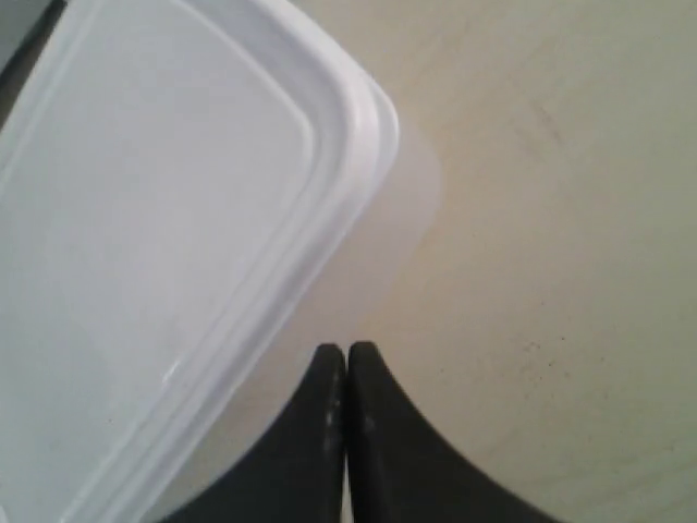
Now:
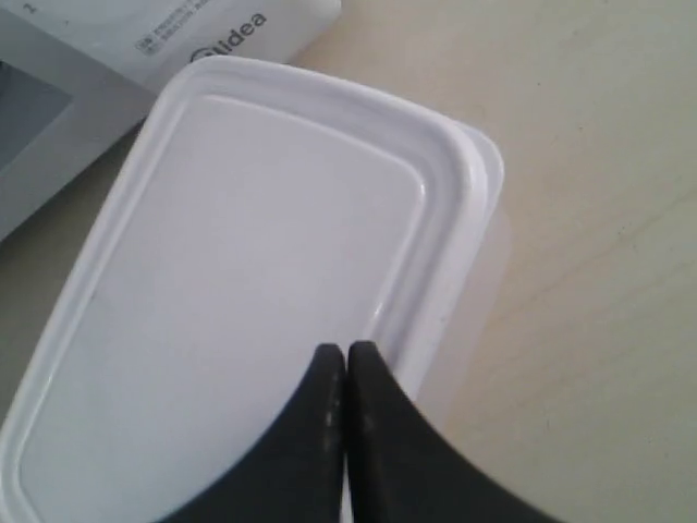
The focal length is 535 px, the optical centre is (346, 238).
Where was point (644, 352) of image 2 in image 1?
[462, 152]
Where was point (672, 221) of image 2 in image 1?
[484, 23]
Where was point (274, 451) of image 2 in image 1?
on the gripper
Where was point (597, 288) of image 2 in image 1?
[424, 102]
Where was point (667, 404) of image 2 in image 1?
[481, 194]
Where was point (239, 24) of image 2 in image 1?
out of view
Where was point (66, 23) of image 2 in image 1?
out of view
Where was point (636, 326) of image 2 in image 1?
[456, 129]
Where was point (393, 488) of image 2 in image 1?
on the gripper
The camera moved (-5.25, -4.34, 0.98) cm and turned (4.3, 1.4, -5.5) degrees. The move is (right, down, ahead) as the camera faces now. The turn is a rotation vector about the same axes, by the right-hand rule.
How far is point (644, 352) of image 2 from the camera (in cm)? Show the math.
Match in image 1: (462, 152)
Lens distortion: small
Without the rotation = (462, 152) rotated by (-4.3, -1.4, 5.5) degrees = (453, 204)
Parallax in x = 453 − 644 = -191 px
Pixels from centre = 453 − 346 = 107 px
Depth = (focal length × move right − pixels from centre × move ahead) ÷ parallax = (535 × (-5.25) − 107 × 0.98) ÷ (-191) = (-2808.75 − 104.86) ÷ (-191) = -2913.61 ÷ (-191) = 15.3 cm
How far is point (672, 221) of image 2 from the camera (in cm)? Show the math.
Match in image 1: (484, 23)
Lens distortion: small
Without the rotation = (484, 23) rotated by (-4.3, -1.4, 5.5) degrees = (484, 82)
Parallax in x = 484 − 672 = -188 px
Pixels from centre = 484 − 346 = 138 px
Depth = (focal length × move right − pixels from centre × move ahead) ÷ parallax = (535 × (-5.25) − 138 × 0.98) ÷ (-188) = (-2808.75 − 135.24) ÷ (-188) = -2943.99 ÷ (-188) = 15.7 cm
